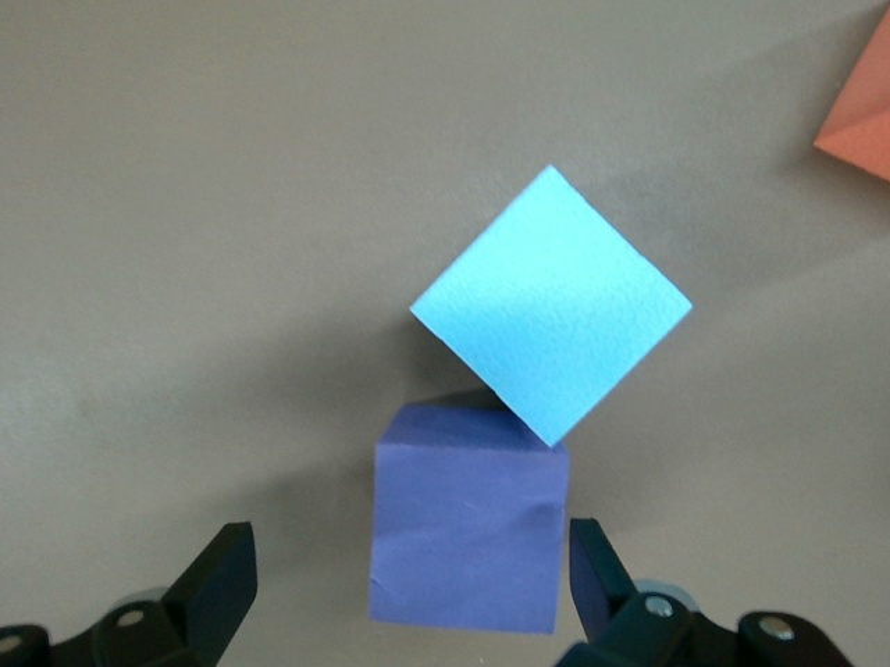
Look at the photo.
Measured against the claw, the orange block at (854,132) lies right.
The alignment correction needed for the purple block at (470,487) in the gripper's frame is 18 millimetres to the right and 13 millimetres up.
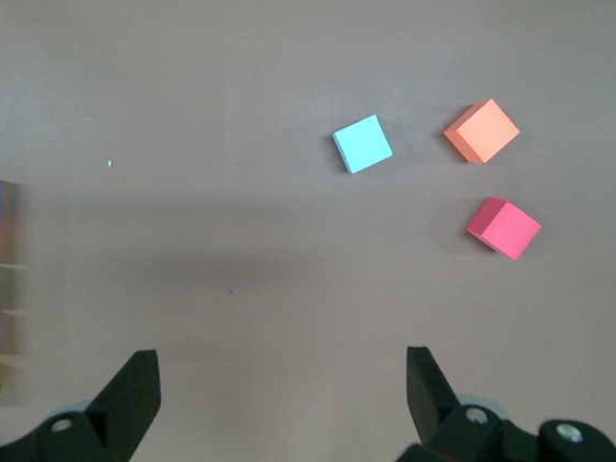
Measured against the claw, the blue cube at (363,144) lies right.
